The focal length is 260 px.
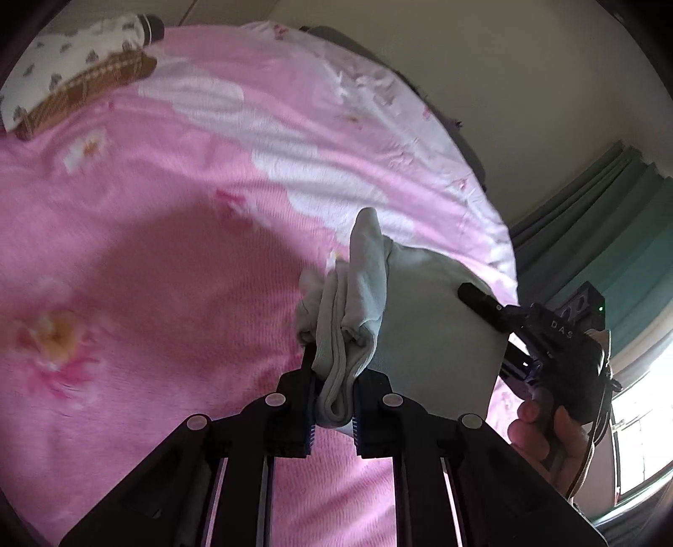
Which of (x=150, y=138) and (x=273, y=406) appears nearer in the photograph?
(x=273, y=406)

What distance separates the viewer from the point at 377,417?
7.4 cm

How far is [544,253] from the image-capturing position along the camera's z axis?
1.644 m

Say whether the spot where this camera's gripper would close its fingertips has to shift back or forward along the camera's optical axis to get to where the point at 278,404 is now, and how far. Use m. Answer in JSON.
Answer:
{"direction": "back", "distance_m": 0.056}

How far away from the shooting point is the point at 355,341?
100 mm

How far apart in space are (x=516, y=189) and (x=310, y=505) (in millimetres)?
2711

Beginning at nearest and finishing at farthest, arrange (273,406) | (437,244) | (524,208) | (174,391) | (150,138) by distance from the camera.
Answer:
(273,406) < (174,391) < (150,138) < (437,244) < (524,208)

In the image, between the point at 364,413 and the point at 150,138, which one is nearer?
the point at 364,413

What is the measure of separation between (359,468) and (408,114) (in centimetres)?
79.8

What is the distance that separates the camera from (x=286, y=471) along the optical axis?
142 mm

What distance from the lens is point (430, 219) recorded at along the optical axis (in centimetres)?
48.3

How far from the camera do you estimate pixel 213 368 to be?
15.2 centimetres

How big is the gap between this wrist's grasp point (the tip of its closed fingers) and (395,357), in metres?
0.041

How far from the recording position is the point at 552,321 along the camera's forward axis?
5.34 inches

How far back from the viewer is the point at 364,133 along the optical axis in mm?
492

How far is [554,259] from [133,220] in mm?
2417

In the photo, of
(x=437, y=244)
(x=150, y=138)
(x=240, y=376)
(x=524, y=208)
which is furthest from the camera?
(x=524, y=208)

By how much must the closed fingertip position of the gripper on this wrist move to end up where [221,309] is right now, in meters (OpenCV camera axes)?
(-0.082, -0.017, 0.049)

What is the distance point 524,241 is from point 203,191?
2.498 m

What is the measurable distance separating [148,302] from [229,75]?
0.412 metres

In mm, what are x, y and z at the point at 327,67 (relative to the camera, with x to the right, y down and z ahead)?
(-14, -587, 513)

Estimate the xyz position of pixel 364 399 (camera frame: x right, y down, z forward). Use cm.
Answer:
(1.0, 3.8, 8.0)

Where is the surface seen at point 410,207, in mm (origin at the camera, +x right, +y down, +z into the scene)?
(142, -144, 447)

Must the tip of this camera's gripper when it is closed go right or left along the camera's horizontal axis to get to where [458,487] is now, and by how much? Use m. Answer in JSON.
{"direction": "right", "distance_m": 0.035}

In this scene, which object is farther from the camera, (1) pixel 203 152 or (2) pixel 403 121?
(2) pixel 403 121

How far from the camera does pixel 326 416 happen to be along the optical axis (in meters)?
0.086

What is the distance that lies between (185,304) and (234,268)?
0.056m
